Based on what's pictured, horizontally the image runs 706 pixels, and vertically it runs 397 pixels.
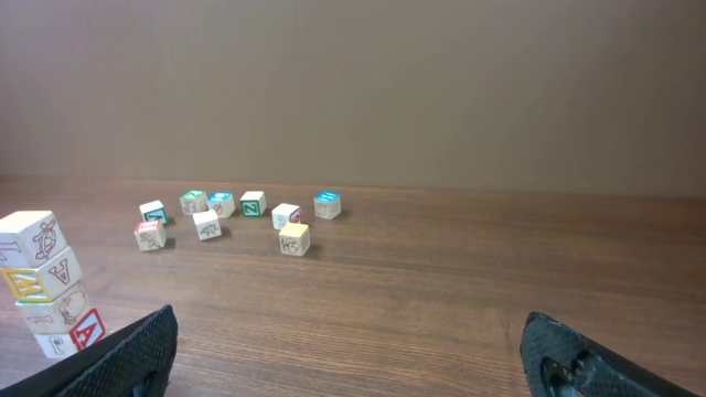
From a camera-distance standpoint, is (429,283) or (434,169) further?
(434,169)

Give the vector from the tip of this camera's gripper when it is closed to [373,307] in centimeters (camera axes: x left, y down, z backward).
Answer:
(-2.5, 7.8, -27.4)

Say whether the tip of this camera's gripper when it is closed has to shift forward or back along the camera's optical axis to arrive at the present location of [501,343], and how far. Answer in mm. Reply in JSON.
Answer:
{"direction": "forward", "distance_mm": 224}

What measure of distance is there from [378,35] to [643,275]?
45.7cm

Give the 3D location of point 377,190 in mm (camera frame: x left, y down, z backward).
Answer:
(-49, -13, -628)

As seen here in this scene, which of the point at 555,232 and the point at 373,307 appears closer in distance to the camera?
the point at 373,307

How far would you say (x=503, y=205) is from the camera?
0.554 metres

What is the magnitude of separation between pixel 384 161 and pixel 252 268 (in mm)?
298

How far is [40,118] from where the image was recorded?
2.368 ft

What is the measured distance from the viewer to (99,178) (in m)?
0.757

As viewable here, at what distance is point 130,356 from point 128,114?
29.02 inches

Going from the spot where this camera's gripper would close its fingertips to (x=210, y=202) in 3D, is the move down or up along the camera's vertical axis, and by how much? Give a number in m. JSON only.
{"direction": "up", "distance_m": 0.027}

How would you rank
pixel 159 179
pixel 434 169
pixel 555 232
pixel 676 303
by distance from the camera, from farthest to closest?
pixel 159 179 > pixel 434 169 > pixel 555 232 > pixel 676 303

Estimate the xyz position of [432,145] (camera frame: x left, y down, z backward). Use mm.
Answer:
(-138, -87, -595)

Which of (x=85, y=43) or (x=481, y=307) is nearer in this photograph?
(x=481, y=307)

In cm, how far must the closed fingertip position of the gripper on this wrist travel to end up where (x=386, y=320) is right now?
27.2

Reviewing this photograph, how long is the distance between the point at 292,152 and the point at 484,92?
1.103 feet

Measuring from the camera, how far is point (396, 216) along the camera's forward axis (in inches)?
21.31

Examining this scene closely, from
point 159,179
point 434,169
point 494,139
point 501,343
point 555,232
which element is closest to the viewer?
point 501,343

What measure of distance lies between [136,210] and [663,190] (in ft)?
2.814

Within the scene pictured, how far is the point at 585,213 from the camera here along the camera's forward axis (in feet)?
1.709

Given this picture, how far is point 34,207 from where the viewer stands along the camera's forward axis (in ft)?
2.075

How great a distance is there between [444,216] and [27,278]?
1.530ft

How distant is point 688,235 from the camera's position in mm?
458

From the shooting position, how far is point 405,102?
22.54 inches

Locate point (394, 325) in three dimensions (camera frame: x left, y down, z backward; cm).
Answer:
(-4.3, 12.4, -34.4)

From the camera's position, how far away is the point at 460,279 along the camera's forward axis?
401 mm
